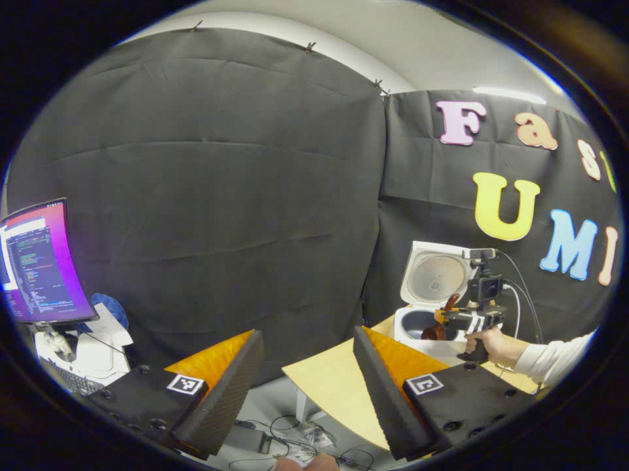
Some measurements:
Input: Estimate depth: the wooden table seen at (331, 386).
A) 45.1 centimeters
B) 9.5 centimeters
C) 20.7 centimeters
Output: A
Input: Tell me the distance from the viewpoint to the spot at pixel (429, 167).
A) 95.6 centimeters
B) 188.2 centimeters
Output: A
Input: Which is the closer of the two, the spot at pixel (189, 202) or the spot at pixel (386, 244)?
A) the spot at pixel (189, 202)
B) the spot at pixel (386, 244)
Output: A
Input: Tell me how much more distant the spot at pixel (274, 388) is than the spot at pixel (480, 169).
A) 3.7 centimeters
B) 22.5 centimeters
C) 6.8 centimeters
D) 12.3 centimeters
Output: B
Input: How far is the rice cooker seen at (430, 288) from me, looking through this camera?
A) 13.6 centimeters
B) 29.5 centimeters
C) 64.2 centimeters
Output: C
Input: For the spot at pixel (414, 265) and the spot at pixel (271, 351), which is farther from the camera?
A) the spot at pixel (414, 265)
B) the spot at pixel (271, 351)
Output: B
